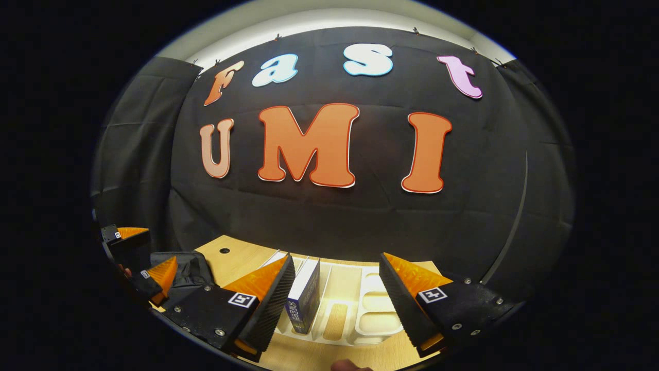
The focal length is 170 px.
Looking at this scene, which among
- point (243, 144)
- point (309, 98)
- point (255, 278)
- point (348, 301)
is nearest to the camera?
point (255, 278)

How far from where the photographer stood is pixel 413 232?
551mm

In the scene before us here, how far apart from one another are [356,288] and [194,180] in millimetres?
968

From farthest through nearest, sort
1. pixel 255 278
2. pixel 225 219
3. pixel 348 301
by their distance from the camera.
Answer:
1. pixel 225 219
2. pixel 348 301
3. pixel 255 278

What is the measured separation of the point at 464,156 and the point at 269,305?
64.7 centimetres

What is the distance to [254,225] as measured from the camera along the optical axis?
0.689m

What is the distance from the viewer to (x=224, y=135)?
1.911 ft

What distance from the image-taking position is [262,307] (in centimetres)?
6.5

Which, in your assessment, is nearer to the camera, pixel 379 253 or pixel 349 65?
pixel 349 65

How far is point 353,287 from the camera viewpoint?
0.380m

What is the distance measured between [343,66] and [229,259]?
0.972 m

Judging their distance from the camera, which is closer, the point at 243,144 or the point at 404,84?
the point at 404,84

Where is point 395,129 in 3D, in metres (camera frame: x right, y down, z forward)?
(0.198, -0.211, 0.448)

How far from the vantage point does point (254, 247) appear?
27.49 inches

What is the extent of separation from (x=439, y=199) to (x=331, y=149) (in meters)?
0.425

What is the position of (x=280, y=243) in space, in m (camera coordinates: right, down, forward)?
(-0.229, 0.281, 0.692)

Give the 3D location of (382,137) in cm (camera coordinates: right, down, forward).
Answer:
(16.0, -18.0, 46.5)

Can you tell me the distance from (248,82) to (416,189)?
0.839m

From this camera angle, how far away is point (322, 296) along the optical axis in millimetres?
406

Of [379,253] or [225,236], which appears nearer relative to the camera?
[379,253]

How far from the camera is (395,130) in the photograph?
449mm

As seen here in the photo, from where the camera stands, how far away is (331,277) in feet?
1.315

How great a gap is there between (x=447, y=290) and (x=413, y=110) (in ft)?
1.759
